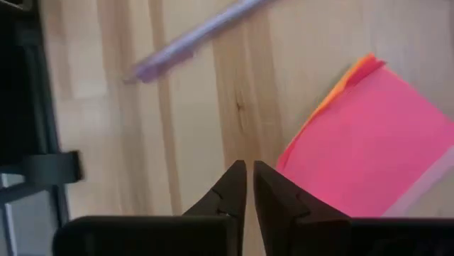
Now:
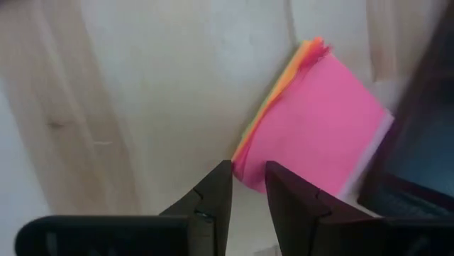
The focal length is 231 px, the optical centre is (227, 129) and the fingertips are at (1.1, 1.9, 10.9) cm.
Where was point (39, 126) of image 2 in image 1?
[231, 108]
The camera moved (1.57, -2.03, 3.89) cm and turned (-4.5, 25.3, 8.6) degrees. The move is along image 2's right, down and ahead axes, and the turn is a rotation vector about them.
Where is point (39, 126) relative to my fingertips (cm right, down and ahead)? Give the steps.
In image 1: (231, 108)
Lens distortion: small
With the camera's turn undone = (231, 108) rotated by (4.5, -25.3, -8.6) degrees = (117, 94)
Disparity in x = 117 - 39 = 78 px
Pixels from centre = 117 - 227 = -110 px
Depth = (focal length · move right - pixels from centre · move ahead) / disparity = (231 · 1.57 - (-110) · 3.89) / 78 = (362.67 - (-427.9)) / 78 = 790.57 / 78 = 10.1 cm
Right of the camera = (x - centre x) · depth / focal length = (39 - 227) · 10.1 / 231 = -8.2 cm
Down from the camera = (y - centre y) · depth / focal length = (126 - 129) · 10.1 / 231 = -0.1 cm
Offset = (right, down, depth) - fingertips = (-8.2, -0.1, 10.1) - (1.1, 1.9, 10.9) = (-9.3, -2.0, -0.8) cm
If I closed now, would that point be between the fingertips? no
